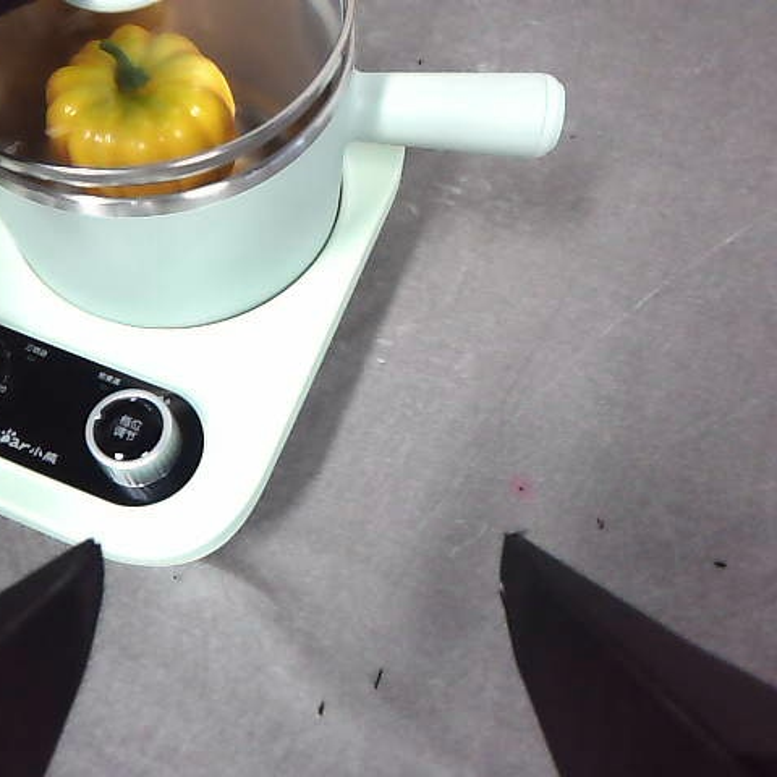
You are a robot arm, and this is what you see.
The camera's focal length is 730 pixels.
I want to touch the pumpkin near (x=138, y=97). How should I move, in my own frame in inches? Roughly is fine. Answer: 3 in left / 3 in up / 9 in forward.
